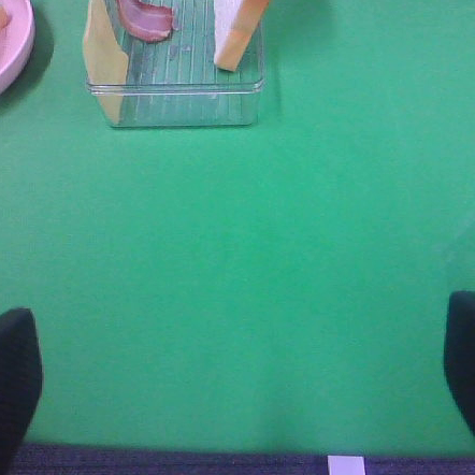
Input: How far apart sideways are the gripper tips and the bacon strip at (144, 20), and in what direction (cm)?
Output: left: 7.5 cm
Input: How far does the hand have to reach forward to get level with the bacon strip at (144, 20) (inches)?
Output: approx. 16.8 in
